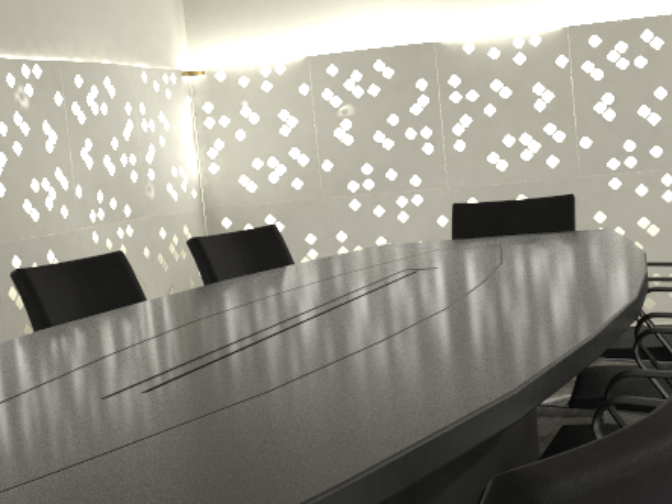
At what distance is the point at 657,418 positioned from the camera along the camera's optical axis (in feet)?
3.20

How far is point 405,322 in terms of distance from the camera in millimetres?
2351

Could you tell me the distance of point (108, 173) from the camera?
5.56m

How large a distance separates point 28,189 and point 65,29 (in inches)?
32.2

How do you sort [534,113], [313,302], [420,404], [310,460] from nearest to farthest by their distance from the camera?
1. [310,460]
2. [420,404]
3. [313,302]
4. [534,113]

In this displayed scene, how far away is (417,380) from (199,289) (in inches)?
65.8

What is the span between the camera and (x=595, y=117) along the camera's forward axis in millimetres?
5794

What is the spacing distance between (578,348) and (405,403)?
0.40 meters

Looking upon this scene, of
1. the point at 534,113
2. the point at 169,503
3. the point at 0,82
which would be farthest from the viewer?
the point at 534,113

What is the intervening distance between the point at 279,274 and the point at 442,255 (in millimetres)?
448

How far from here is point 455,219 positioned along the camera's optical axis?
177 inches

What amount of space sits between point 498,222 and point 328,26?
2.13 m

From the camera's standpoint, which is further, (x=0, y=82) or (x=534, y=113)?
(x=534, y=113)

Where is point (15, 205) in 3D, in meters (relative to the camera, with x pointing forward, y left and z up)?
(4.85, 1.14, 0.16)

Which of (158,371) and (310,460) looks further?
(158,371)

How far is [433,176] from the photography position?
19.9ft

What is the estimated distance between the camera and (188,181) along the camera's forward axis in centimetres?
625

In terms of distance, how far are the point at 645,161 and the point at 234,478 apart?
4.71m

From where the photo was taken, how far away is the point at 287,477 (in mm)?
1298

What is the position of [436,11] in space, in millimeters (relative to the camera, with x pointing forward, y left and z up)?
(6110, -455, 1090)

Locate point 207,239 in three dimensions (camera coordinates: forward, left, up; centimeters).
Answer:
(400, 38, 4)

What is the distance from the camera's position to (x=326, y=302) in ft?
9.16

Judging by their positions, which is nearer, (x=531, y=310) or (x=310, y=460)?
(x=310, y=460)
